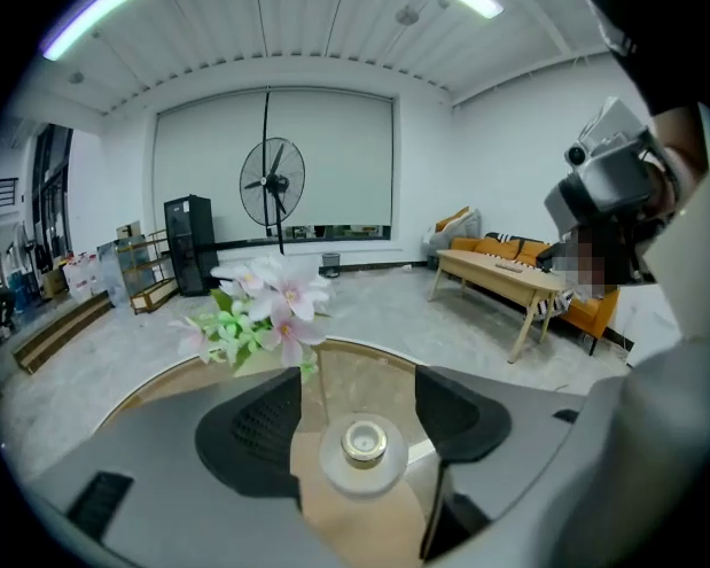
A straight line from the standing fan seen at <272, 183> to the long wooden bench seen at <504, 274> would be 189.2 cm long.
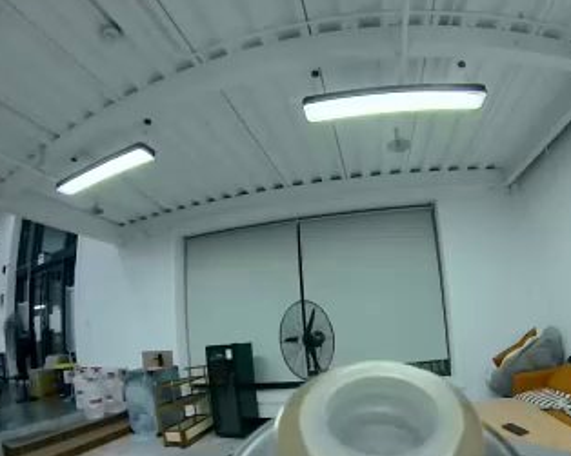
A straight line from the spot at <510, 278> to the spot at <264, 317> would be 318.8 cm long.
